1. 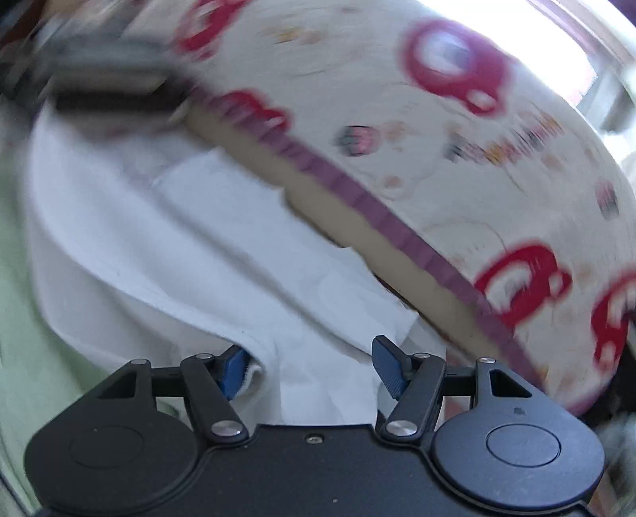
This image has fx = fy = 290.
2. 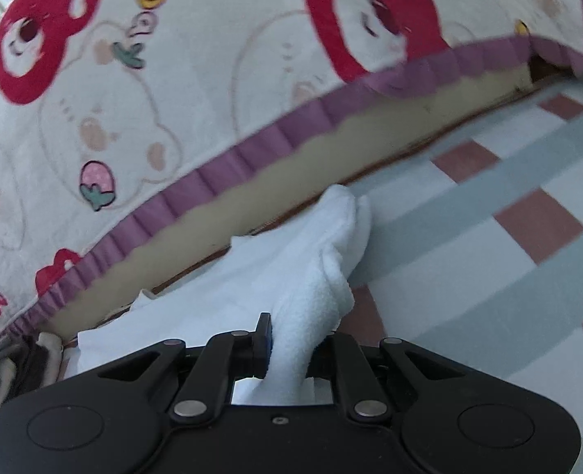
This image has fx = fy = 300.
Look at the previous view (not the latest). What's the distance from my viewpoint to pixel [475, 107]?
Depth: 42.5 cm.

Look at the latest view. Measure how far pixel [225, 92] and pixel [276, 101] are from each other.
That's roughly 6.1 cm.

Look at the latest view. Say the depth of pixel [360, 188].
Approximately 37.6 cm.

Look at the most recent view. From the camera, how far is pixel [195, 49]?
29.2 cm.

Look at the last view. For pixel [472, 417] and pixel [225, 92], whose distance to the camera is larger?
The farther one is pixel [225, 92].

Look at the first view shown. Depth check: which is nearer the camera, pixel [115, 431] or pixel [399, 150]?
Pixel [115, 431] is closer to the camera.

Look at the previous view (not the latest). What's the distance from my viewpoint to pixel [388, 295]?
Looks like 54.7 cm.

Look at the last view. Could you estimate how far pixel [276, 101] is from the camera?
33.5 cm, roughly.

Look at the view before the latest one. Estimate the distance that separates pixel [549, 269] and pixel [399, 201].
Around 34.2 cm, point to point.

